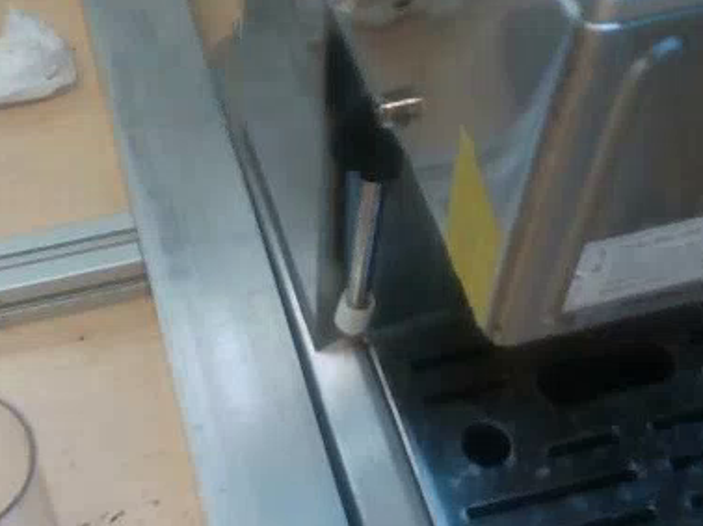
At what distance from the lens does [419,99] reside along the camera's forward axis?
0.26 metres

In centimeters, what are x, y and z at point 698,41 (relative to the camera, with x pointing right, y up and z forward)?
(5.4, 3.4, 18.4)

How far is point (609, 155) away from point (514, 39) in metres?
0.03

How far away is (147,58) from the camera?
0.55m

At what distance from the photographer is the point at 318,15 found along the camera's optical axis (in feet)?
1.11

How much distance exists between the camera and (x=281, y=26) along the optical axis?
1.372 ft

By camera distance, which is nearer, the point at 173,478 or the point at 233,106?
the point at 173,478

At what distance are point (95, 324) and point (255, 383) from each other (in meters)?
0.11

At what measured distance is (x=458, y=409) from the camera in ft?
1.43

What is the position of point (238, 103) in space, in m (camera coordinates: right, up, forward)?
(-0.053, 0.075, 0.530)

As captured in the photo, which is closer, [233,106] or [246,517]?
[246,517]

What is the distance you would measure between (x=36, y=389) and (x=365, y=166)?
8.72 inches

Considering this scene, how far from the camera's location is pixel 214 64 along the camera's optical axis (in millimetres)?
549

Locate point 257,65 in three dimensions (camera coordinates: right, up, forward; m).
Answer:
(-0.041, 0.086, 0.497)

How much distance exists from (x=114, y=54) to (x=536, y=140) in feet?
1.27

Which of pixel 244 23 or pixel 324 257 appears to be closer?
pixel 324 257

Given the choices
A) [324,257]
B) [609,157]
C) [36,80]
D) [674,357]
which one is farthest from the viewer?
[36,80]

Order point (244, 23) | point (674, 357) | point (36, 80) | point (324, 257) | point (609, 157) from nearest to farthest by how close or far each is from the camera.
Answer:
1. point (609, 157)
2. point (324, 257)
3. point (674, 357)
4. point (244, 23)
5. point (36, 80)

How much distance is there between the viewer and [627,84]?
0.19 metres

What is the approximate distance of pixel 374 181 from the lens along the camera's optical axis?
0.36 m

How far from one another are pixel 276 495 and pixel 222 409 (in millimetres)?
42

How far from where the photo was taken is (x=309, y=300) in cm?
44.9

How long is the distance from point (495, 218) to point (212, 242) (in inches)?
10.62
